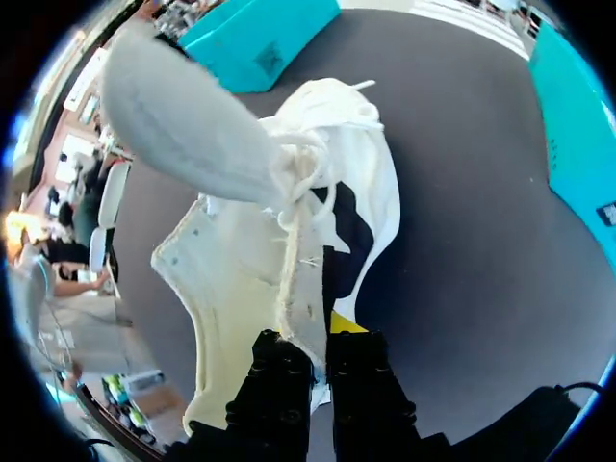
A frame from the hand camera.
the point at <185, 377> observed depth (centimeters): 26.5
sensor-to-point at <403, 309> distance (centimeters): 16.9
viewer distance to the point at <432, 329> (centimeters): 15.7
